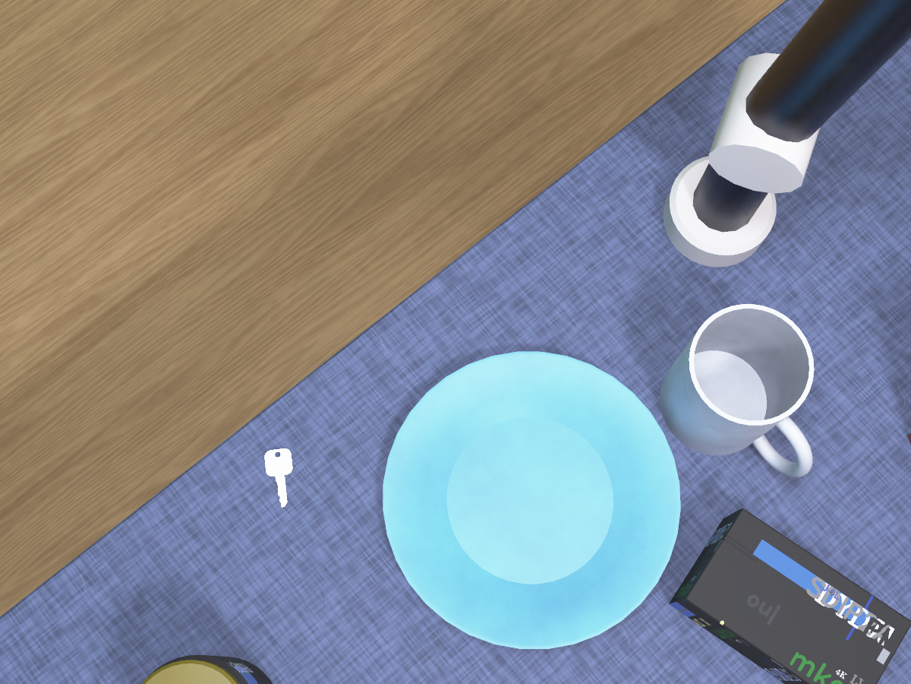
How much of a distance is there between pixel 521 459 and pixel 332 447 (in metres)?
0.133

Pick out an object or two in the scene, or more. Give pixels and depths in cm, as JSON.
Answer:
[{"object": "key", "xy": [279, 470], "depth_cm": 87.4}]

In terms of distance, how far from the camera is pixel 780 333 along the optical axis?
81.1 cm

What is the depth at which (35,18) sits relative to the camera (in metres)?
1.747

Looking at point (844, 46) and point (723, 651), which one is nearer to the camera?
point (844, 46)

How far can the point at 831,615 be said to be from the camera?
794mm

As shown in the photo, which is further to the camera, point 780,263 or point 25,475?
point 25,475

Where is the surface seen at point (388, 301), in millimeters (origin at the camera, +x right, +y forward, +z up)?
(-89, 1645, 54)

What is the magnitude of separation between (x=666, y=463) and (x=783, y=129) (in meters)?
0.253

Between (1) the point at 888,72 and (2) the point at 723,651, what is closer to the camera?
(2) the point at 723,651

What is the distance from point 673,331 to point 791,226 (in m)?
0.122

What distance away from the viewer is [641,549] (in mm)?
851

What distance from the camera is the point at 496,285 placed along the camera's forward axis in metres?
0.913

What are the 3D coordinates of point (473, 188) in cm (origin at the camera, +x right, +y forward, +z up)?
(2.4, 168.6, 20.7)

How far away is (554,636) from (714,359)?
0.228m

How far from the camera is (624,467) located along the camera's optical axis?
2.857 ft

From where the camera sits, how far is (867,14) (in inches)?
23.36

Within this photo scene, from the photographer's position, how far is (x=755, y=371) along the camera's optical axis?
0.893 m
